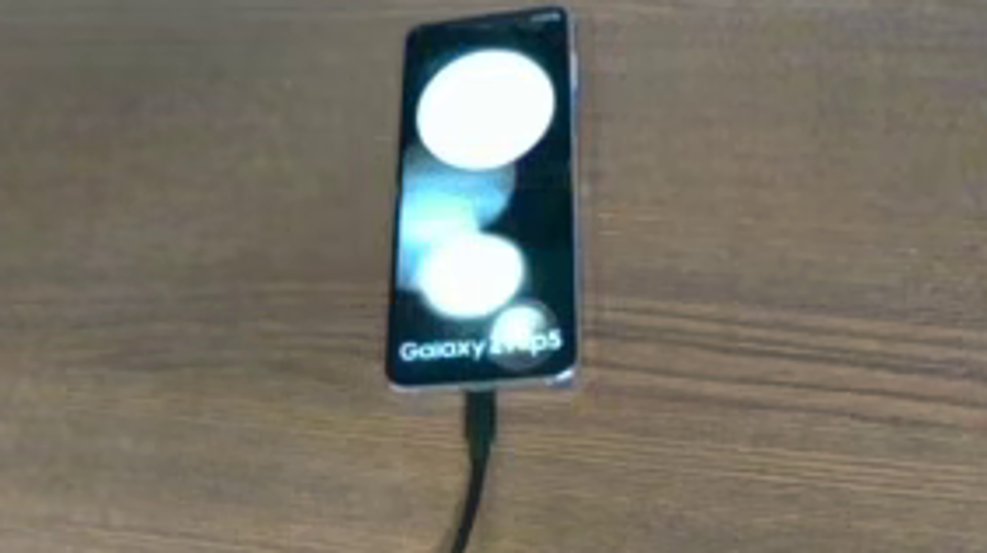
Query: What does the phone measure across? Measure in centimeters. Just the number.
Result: 7.1
